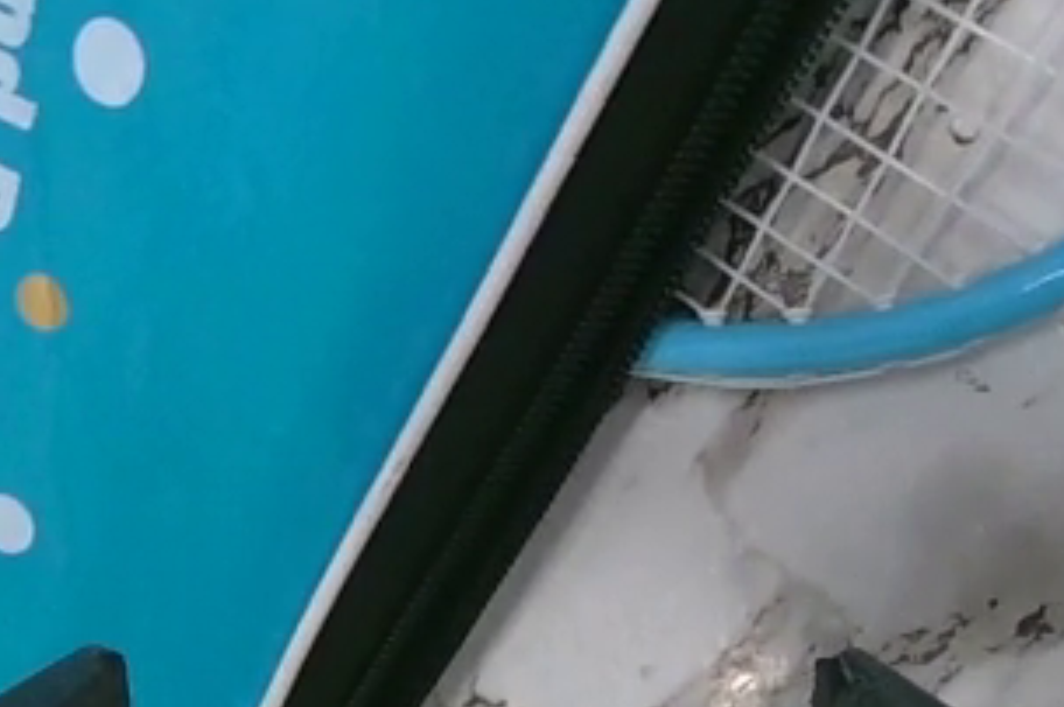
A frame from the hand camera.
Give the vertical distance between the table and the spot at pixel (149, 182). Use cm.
2.8 centimeters.

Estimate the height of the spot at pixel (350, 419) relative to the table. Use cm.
2.8 centimeters.

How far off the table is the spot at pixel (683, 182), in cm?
2.3 centimeters.

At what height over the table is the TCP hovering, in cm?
5.1 centimeters.

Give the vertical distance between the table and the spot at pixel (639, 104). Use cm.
3.0 centimeters.

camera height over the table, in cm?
17.1 centimeters.

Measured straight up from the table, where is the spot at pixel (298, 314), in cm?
2.8 centimeters.

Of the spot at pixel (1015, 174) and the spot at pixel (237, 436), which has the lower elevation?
The spot at pixel (1015, 174).

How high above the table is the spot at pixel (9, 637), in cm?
2.4 centimeters.

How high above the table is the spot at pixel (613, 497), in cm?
0.0 centimeters.

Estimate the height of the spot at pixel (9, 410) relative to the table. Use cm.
2.8 centimeters.

